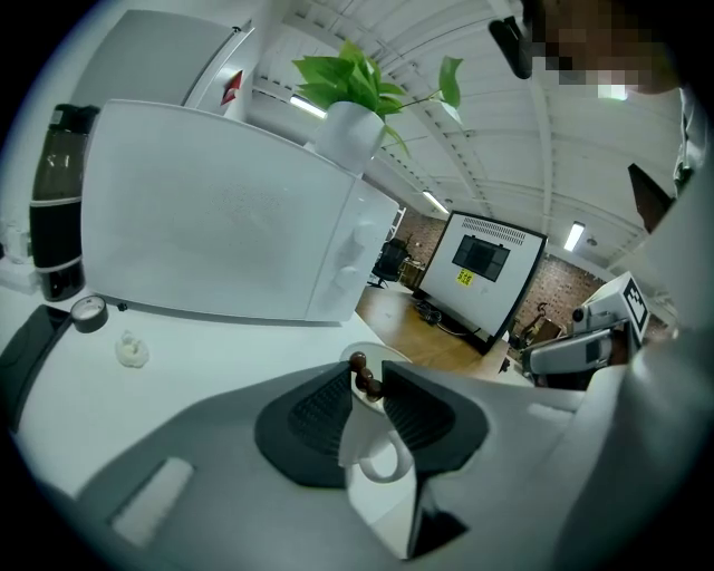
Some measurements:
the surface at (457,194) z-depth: 3.51 m
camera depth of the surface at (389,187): 3.92 m
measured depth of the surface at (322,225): 0.22 m
